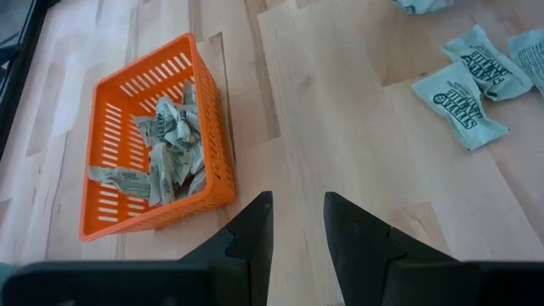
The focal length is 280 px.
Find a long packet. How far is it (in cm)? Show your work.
Position in the image: (448, 90)
Endpoints: (435, 73), (485, 144)
Size in the image = sqrt((485 - 435)^2 + (144 - 73)^2) = 87 px
True size ≈ 6.0 cm
Depth = focal length * true size / size in the image = 280 * 6.0 / 87 = 19.3 cm
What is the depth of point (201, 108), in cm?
19.8
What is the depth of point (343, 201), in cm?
9.6
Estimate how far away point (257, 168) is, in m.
0.23
